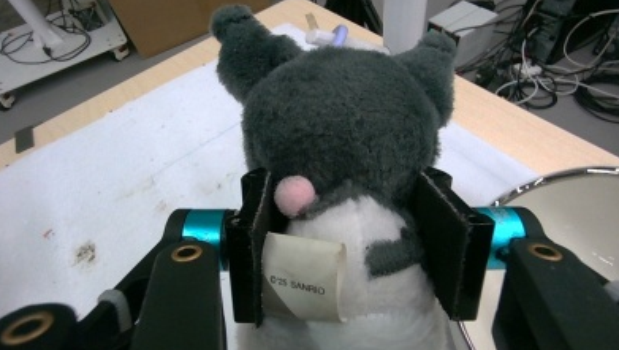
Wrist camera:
Depth estimate for the small plush toy at (344, 125), please. Answer in millimetres. Leave out the unit.
79
If you measured from the camera, how much farther would point (167, 73) be than point (186, 154) in millimetres? Leave out the unit.
121
If you stretched a string from point (122, 238) straight to point (539, 35), how long would it be in millimetres? Leave out the unit.
1501
Tell me the distance from the viewpoint to point (49, 102). Answer in millimetres. Leave out the unit.
1553
Find the distance between point (318, 239) and the small plush toy at (344, 125). Answer in millimetres. Leave out the unit.
27
